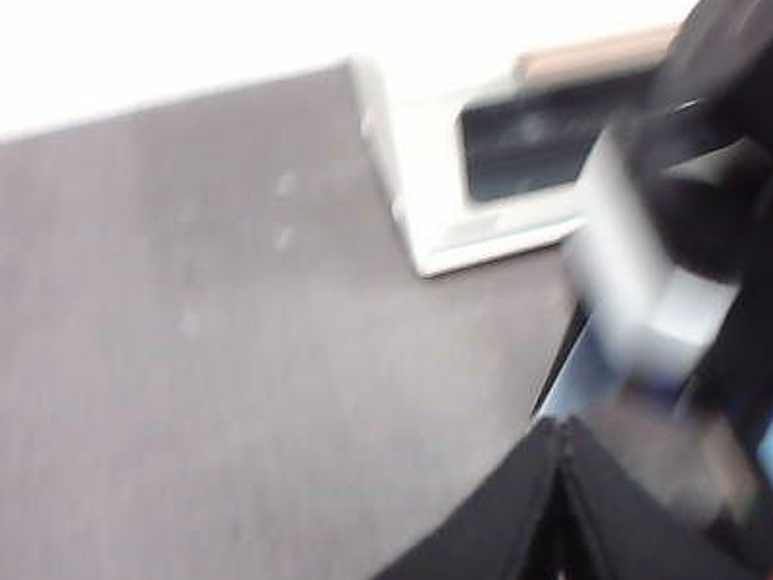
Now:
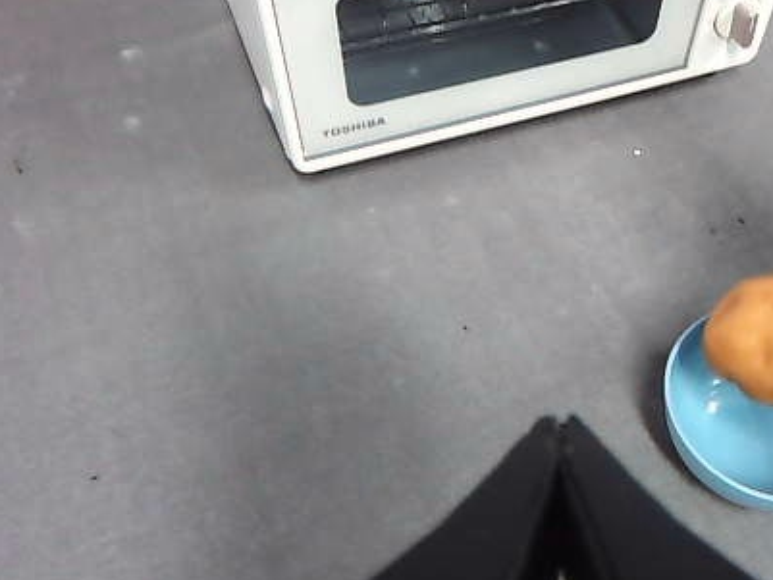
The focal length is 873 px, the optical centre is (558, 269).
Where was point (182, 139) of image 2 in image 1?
[323, 251]
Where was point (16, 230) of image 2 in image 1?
[184, 326]
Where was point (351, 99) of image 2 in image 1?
[465, 206]
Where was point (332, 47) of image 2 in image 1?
[450, 157]
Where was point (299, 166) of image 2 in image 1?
[420, 271]
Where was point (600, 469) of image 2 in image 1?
on the gripper
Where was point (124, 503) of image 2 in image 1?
[260, 553]
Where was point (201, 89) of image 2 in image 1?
[340, 211]
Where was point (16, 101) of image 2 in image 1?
[190, 224]
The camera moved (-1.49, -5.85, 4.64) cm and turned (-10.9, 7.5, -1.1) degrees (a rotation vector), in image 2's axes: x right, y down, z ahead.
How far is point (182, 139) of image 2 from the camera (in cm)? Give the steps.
Match in image 1: (323, 251)
Lens distortion: small
Corrected for the turn = (323, 251) rotated by (10.9, -7.5, 1.1) degrees = (190, 71)
Shift in y = 71 − 139 = -68 px
Pixels from centre = 71 − 269 = -198 px
Depth = (focal length × move down − pixels from centre × move ahead) ÷ shift = (873 × (-5.85) − (-198) × 4.64) ÷ (-68) = (-5107.05 − (-918.72)) ÷ (-68) = -4188.33 ÷ (-68) = 61.6 cm
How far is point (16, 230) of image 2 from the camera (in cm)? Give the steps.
Match in image 1: (184, 326)
Lens distortion: small
Corrected for the turn = (184, 326) rotated by (10.9, -7.5, 1.1) degrees = (37, 148)
Shift in y = 148 − 230 = -82 px
Pixels from centre = 148 − 269 = -121 px
Depth = (focal length × move down − pixels from centre × move ahead) ÷ shift = (873 × (-5.85) − (-121) × 4.64) ÷ (-82) = (-5107.05 − (-561.44)) ÷ (-82) = -4545.61 ÷ (-82) = 55.4 cm
